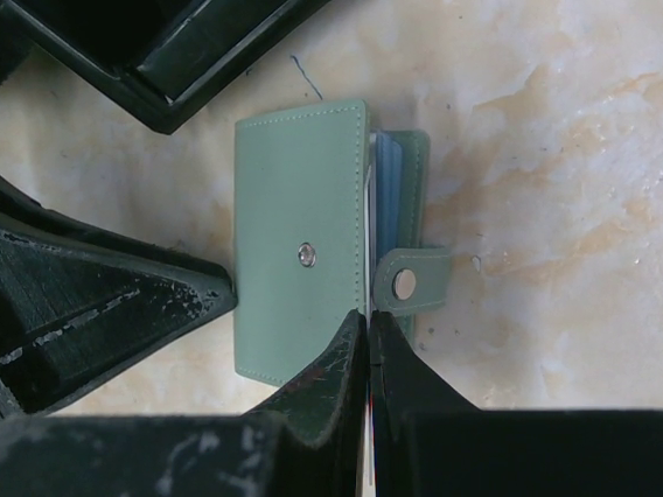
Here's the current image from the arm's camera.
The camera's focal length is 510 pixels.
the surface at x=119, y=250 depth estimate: 21 centimeters
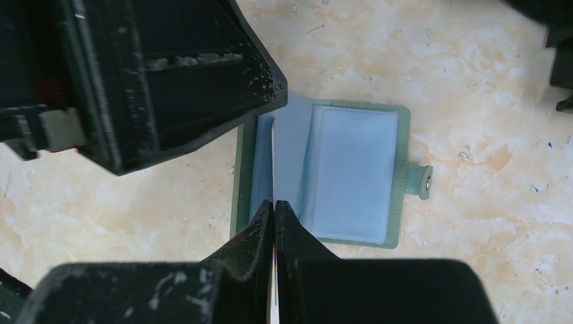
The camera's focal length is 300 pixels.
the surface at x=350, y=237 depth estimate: 23 centimeters
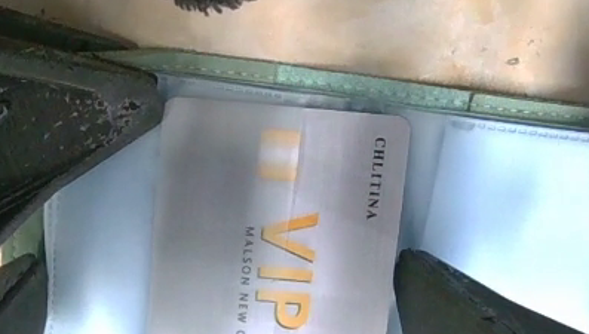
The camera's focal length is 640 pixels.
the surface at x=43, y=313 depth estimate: 15 centimeters
